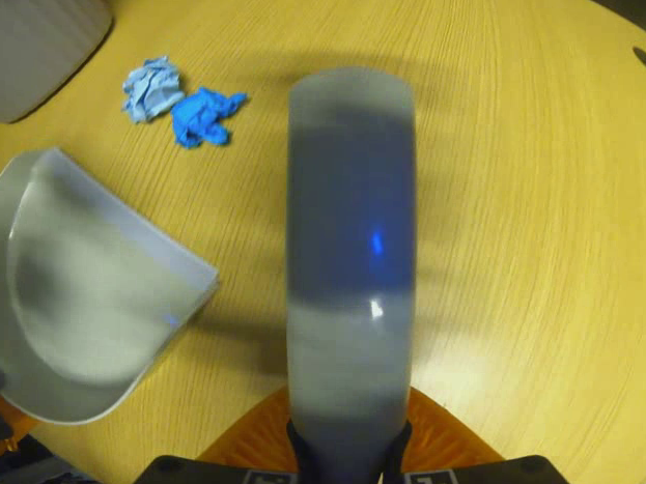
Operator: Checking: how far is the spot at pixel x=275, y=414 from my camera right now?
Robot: 10.5 cm
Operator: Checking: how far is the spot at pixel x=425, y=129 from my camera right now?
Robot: 17.7 cm
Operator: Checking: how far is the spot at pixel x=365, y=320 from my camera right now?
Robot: 8.3 cm
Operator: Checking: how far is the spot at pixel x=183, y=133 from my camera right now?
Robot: 16.9 cm
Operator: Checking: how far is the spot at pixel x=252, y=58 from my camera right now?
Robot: 19.2 cm
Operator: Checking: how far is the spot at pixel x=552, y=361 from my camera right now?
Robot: 14.9 cm
